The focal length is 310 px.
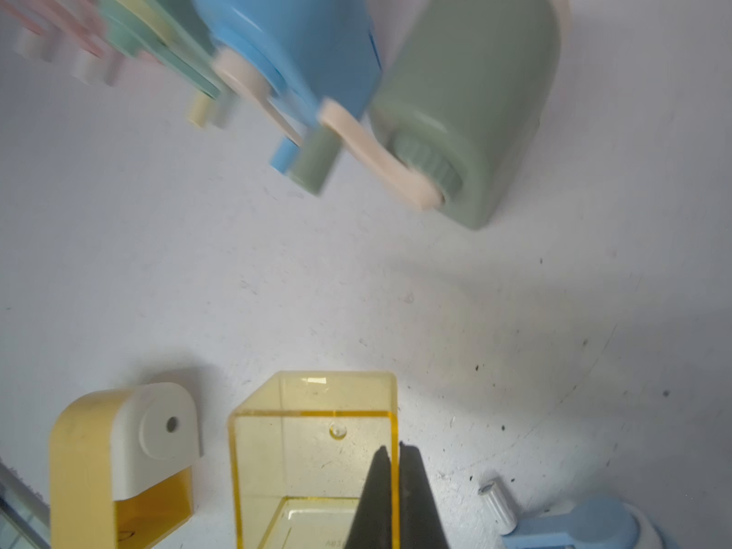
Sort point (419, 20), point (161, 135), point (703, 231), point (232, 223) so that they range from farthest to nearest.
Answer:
point (161, 135) → point (232, 223) → point (703, 231) → point (419, 20)

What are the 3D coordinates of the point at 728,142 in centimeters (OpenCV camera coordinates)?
(17.7, -6.0, 15.0)

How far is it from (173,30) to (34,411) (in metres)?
0.274

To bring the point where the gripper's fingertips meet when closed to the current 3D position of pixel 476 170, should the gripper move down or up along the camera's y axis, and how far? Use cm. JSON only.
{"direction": "up", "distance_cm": 8.7}

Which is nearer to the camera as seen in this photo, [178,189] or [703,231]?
[703,231]

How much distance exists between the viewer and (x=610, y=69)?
6.50 inches

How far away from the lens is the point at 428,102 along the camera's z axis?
101 mm

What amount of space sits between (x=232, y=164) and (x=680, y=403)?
0.282 metres

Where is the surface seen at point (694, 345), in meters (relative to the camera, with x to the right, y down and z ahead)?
(0.157, 0.032, 0.144)

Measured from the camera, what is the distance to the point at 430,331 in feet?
0.565

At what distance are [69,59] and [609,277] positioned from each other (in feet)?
1.365

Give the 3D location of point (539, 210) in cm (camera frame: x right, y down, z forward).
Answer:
(9.3, -3.2, 16.5)

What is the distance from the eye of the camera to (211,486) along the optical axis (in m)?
0.194

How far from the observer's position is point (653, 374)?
0.481 feet

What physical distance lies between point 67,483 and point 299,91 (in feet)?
0.739

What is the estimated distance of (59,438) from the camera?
0.166 metres

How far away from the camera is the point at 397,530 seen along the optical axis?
0.225 ft

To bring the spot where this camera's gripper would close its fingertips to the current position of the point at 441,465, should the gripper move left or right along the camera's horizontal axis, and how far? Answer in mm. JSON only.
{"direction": "right", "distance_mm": 35}

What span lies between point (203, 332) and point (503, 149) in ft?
0.659

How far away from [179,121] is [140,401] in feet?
0.591

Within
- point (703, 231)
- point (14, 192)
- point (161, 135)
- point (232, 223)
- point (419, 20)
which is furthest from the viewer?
point (14, 192)

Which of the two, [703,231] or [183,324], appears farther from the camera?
[183,324]

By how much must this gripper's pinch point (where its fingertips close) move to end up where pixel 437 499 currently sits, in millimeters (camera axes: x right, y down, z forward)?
(33, 60, 70)

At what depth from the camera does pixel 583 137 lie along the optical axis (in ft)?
0.540

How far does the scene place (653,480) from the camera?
142 millimetres

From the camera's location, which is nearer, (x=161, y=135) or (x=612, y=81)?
(x=612, y=81)

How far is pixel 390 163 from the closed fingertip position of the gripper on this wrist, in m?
0.094
